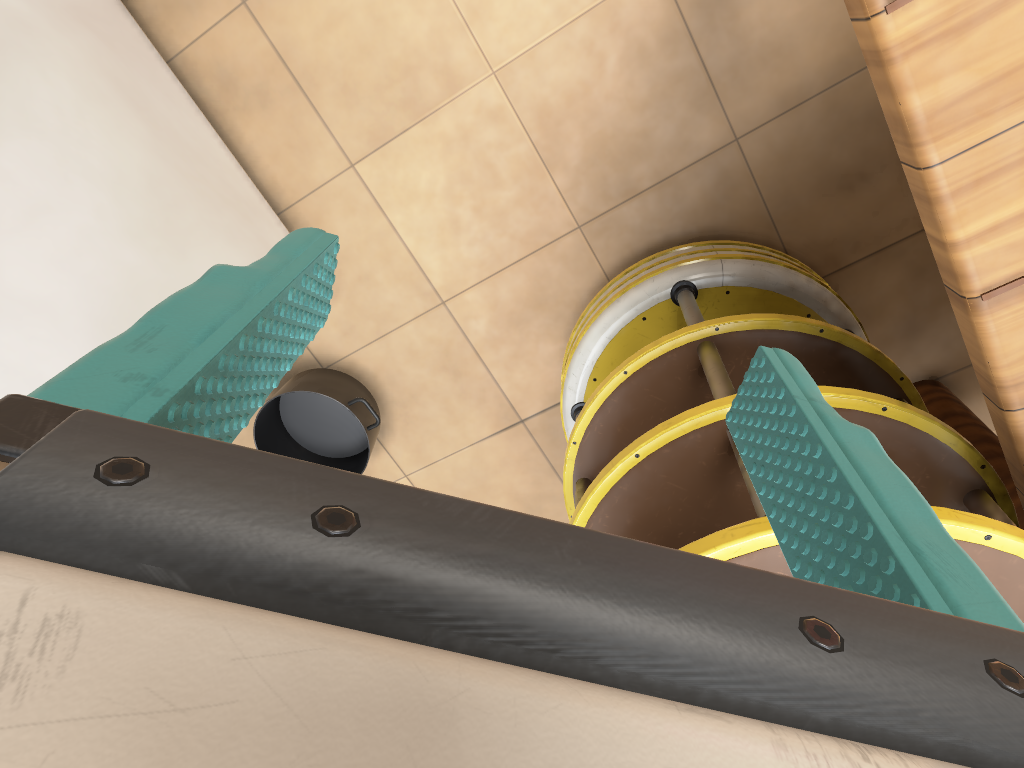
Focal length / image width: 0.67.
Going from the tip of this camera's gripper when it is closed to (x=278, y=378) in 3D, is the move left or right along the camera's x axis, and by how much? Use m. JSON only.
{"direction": "left", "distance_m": 0.058}

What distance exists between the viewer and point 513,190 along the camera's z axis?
54.30 inches

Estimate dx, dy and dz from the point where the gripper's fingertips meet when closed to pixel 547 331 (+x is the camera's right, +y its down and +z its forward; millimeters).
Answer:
(69, -99, 1325)

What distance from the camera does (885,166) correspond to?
4.274 feet

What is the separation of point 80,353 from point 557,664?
3.137 feet

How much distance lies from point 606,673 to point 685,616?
0.48 inches

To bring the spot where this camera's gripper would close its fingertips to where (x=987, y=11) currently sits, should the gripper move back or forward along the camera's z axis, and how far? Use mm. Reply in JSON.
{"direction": "forward", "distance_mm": 335}

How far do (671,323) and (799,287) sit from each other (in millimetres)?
225

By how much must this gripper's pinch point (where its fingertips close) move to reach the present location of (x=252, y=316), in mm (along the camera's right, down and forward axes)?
(-54, 2, -59)

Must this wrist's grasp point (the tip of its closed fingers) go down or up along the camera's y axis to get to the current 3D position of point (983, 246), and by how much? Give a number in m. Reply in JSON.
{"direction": "up", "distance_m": 0.104}

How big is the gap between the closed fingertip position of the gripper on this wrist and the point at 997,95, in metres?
0.56

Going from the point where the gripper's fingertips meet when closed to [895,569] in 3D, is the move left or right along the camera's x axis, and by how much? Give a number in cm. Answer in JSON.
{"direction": "right", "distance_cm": 5.2}

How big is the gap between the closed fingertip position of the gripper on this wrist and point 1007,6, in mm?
557

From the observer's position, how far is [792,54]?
1.23 m

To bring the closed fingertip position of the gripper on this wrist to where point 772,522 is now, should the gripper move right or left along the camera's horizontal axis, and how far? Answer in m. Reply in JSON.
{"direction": "right", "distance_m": 0.049}

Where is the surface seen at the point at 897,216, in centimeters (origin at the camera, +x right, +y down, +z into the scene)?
(73.8, -32.1, 134.2)

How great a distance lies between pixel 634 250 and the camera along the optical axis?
1414 millimetres

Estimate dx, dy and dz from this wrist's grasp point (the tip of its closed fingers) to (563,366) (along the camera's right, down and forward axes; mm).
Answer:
(99, -23, 1269)

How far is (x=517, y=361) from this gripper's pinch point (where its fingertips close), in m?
1.36

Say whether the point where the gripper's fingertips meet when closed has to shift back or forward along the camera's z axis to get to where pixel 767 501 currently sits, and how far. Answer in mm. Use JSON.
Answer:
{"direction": "back", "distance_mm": 28}
